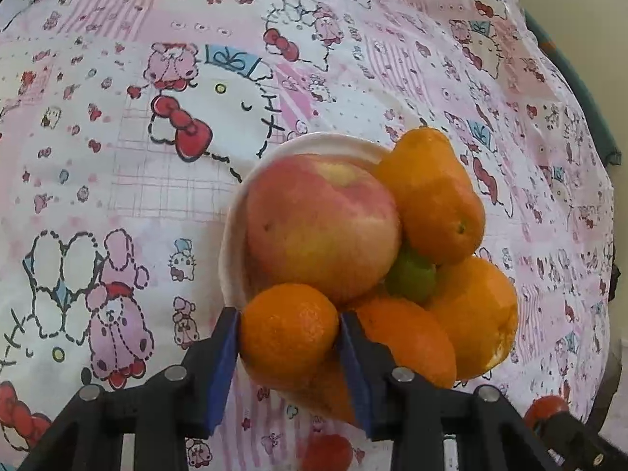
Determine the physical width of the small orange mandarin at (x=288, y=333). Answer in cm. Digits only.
3.7
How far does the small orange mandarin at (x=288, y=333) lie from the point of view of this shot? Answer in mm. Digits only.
102
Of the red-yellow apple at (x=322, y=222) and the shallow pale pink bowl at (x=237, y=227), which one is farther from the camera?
shallow pale pink bowl
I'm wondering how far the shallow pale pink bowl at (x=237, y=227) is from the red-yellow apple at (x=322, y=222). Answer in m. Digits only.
0.054
